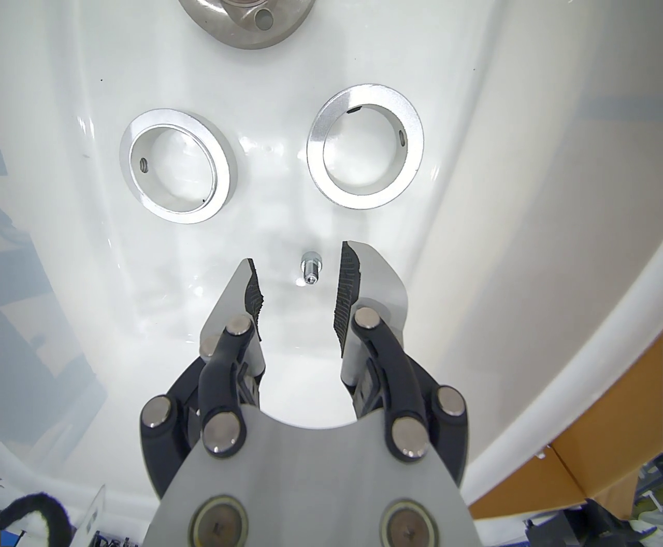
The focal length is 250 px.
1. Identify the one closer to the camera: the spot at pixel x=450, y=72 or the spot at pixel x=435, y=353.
Closer: the spot at pixel x=450, y=72
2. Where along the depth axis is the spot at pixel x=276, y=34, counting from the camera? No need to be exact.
It's about 9 cm away.
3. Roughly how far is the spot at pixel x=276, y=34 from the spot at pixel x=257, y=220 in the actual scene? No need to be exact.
About 8 cm, straight-line.
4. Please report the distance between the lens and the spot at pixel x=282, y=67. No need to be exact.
Roughly 10 cm.
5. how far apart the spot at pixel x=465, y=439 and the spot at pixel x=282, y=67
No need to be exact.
Estimated: 14 cm.
